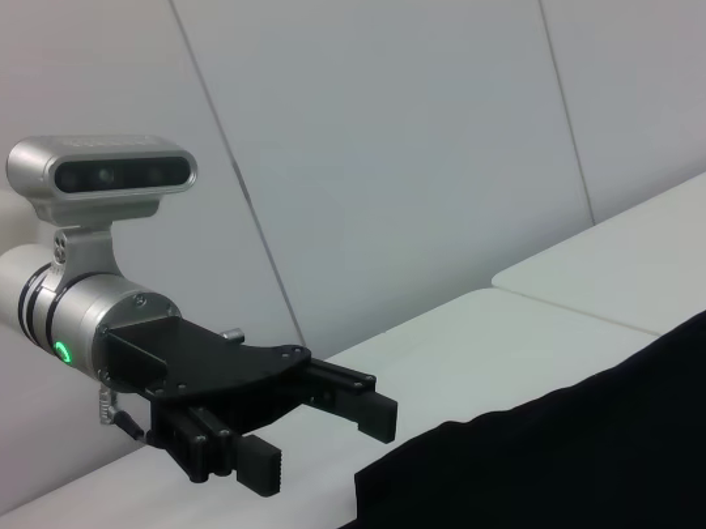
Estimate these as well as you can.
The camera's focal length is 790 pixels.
From the lens, pixel (x=656, y=153) is about 989 millimeters away.
From the lens, the shirt @ (x=578, y=481) is about 486 millimeters away.
From the lens, pixel (x=373, y=272) is about 894 millimeters away.
From the lens, pixel (x=513, y=320) is about 757 millimeters away.
From the lens, pixel (x=595, y=265) is about 816 millimeters away.
From the lens, pixel (x=659, y=528) is about 429 millimeters away.
From the viewpoint of this photo, pixel (x=391, y=308) is 909 millimeters away.
